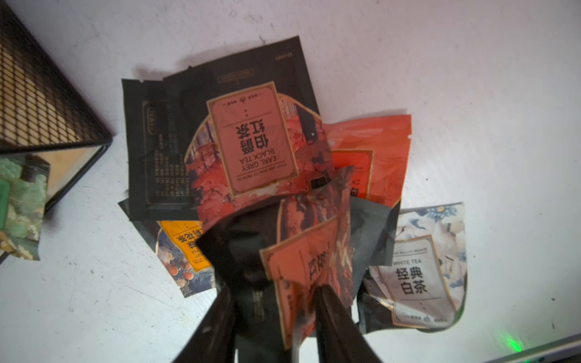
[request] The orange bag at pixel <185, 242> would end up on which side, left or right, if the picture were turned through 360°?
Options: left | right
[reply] left
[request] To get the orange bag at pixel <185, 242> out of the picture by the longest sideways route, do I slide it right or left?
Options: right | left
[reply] right
